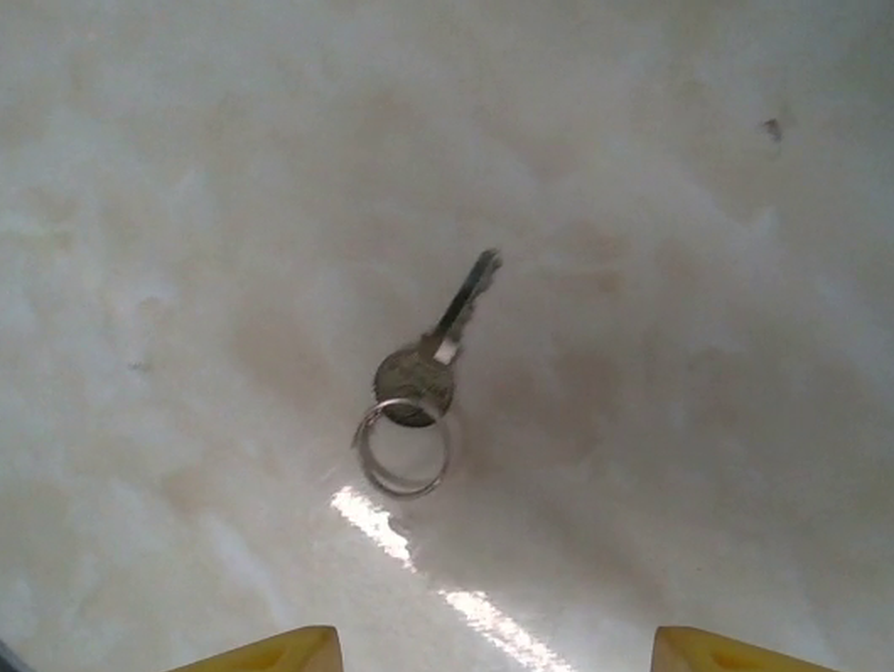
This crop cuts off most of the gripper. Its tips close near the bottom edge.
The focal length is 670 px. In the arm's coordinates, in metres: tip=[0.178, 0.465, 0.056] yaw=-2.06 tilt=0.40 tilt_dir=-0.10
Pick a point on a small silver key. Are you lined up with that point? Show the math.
Small silver key: pixel (434, 353)
Where the gripper would land: (529, 562)
Gap right in the image ≈ -0.019 m
Gap up in the image ≈ 0.043 m
Image right, in the arm's axes = (cos(yaw), sin(yaw)) = (cos(-2.06), sin(-2.06)) = (-0.470, -0.883)
Image up, in the arm's axes = (-sin(yaw), cos(yaw)) = (0.883, -0.470)
Move = gap right × image right + gap up × image up = -0.019 × (-0.470, -0.883) + 0.043 × (0.883, -0.470) = (0.047, -0.003) m
Goal = tip + move = (0.178, 0.465) + (0.047, -0.003) = (0.225, 0.462) m
Distance to move = √(0.047² + (-0.003)²) = 0.047 m
Lined up (within 0.02 m)? 0.047 ≥ 0.02, so no
